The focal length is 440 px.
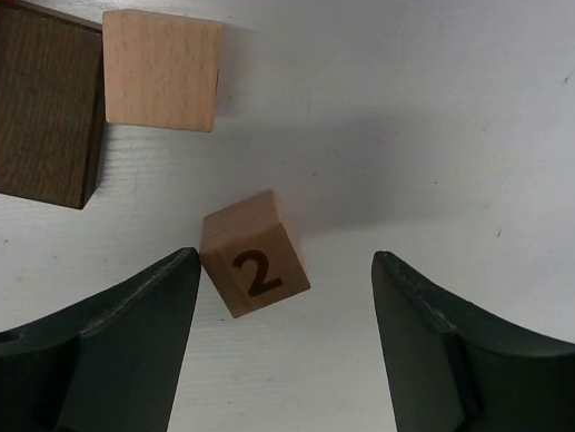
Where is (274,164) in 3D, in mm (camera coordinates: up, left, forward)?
(19, 5, 164)

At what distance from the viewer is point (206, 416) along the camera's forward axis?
0.22 metres

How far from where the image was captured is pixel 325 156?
0.17 m

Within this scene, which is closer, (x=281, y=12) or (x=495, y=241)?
(x=281, y=12)

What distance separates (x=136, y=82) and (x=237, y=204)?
0.208 feet

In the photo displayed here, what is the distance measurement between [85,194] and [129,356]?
7.2 cm

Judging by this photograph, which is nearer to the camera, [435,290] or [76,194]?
[435,290]

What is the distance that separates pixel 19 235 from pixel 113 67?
86 mm

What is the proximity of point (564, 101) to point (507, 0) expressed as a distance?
4.9 cm

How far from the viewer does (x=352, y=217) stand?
0.18 m

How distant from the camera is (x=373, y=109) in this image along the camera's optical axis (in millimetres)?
159

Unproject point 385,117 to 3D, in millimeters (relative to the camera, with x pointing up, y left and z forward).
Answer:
(37, -37, 161)

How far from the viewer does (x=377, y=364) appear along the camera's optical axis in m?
0.22

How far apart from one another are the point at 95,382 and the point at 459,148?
0.15 metres

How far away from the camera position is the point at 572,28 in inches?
6.10

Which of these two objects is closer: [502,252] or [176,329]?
[176,329]

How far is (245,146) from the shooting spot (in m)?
0.16

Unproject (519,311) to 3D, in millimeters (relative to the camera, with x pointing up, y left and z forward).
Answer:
(-48, -117, 215)

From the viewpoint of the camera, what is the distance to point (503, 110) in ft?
0.54

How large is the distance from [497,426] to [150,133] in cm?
13.5

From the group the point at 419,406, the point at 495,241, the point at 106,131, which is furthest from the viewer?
the point at 495,241

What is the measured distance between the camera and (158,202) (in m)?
0.17

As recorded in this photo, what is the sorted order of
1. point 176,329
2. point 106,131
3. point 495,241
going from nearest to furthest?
point 176,329 → point 106,131 → point 495,241
